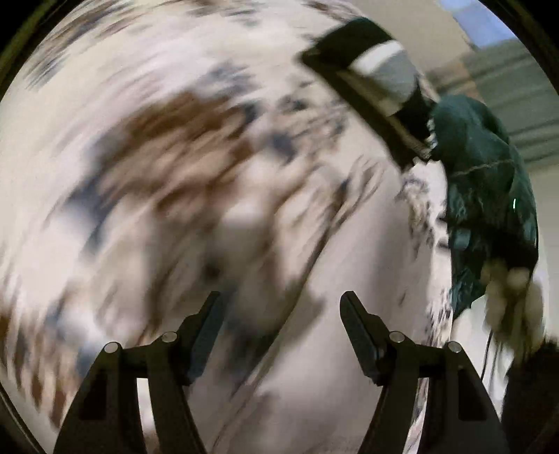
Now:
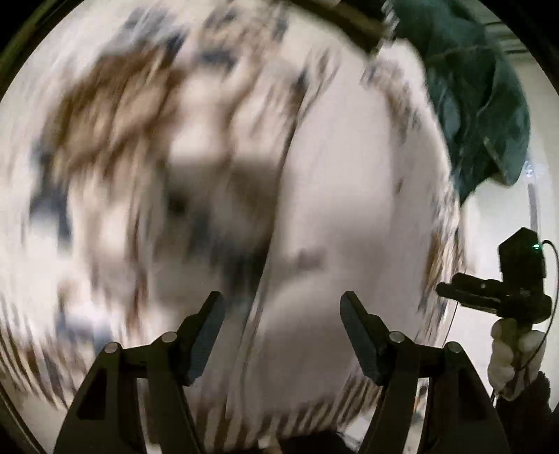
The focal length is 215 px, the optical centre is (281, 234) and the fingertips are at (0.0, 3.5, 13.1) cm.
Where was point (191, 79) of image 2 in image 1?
[256, 157]
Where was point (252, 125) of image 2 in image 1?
[293, 221]
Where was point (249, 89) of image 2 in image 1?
[300, 184]
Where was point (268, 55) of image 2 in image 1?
[323, 154]
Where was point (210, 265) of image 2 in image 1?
[224, 331]
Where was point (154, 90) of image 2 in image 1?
[222, 154]
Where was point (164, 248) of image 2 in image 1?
[187, 302]
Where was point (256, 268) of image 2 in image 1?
[262, 346]
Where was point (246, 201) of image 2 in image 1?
[271, 289]
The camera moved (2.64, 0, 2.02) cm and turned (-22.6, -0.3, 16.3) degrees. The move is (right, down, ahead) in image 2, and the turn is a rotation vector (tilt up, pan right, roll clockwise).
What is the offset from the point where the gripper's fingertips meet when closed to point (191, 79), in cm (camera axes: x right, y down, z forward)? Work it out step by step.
Match in image 1: (256, 157)
Lens distortion: too large to triangulate
Depth ≈ 14.8 cm
Right of the camera ≈ -8.4 cm
Down from the camera ≈ -14.5 cm
From the fingertips = (right, down, depth) - fingertips = (-8.4, -14.5, 14.8) - (0.0, 3.5, 13.1) = (-8.4, -18.0, 1.7) cm
Between the fingers? no
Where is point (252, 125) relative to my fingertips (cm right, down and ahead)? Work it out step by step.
Match in image 1: (293, 221)
Lens distortion: too large to triangulate
Depth ≈ 18.8 cm
Right of the camera ≈ -2.9 cm
Down from the camera ≈ -10.6 cm
From the fingertips = (right, down, depth) - fingertips = (-2.9, -10.6, 18.8) - (0.0, 3.5, 13.1) = (-2.9, -14.1, 5.7) cm
Between the fingers? no
